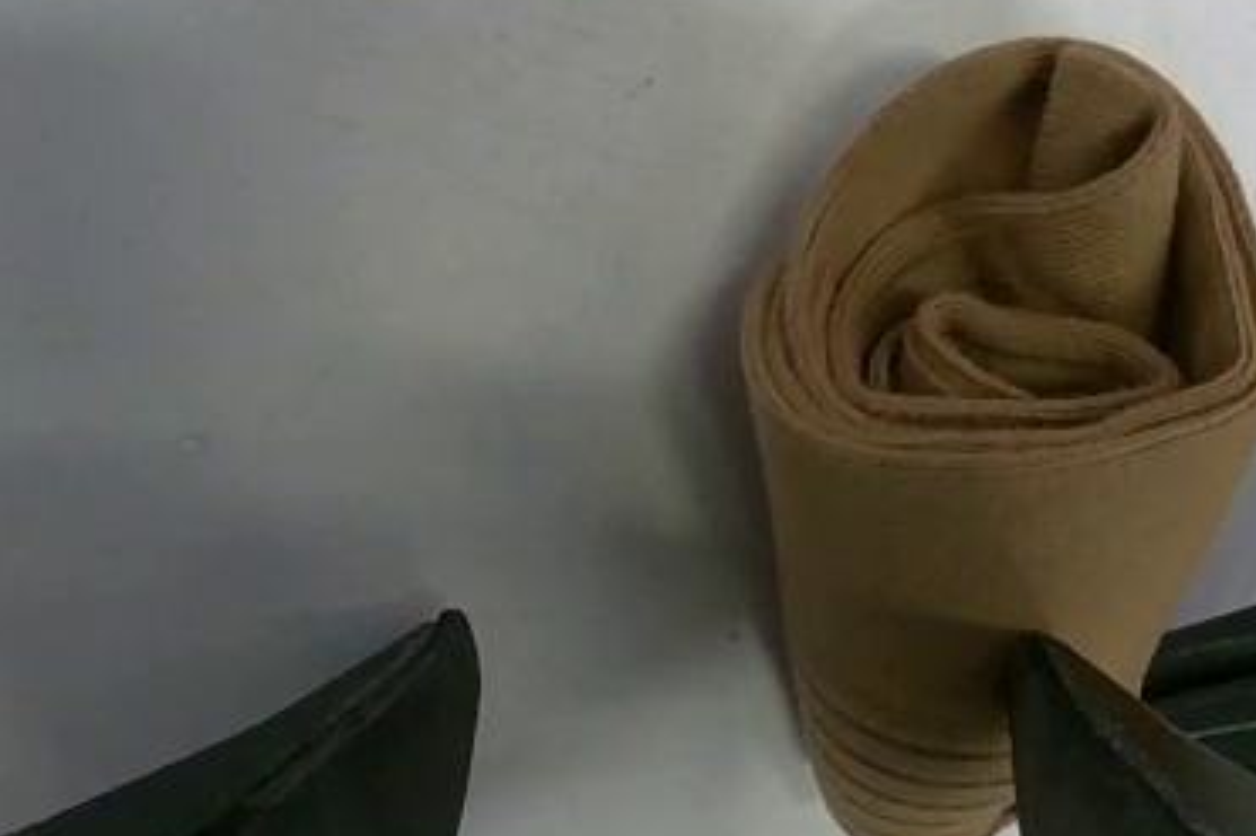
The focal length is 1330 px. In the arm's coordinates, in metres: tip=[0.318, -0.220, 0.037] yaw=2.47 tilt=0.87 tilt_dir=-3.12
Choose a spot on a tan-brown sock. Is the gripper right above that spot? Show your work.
Tan-brown sock: pixel (1013, 343)
Where the gripper would land: (610, 587)
Gap right in the image ≈ 0.031 m
Gap up in the image ≈ 0.033 m
Image right, in the arm's axes = (cos(yaw), sin(yaw)) = (cos(2.47), sin(2.47)) = (-0.783, 0.622)
Image up, in the arm's axes = (-sin(yaw), cos(yaw)) = (-0.622, -0.783)
Move = gap right × image right + gap up × image up = 0.031 × (-0.783, 0.622) + 0.033 × (-0.622, -0.783) = (-0.045, -0.007) m
Target = tip + move = (0.318, -0.220) + (-0.045, -0.007) = (0.273, -0.227) m
Length of the move = √((-0.045)² + (-0.007)²) = 0.046 m
Lined up (within 0.02 m)? 0.046 ≥ 0.02, so no
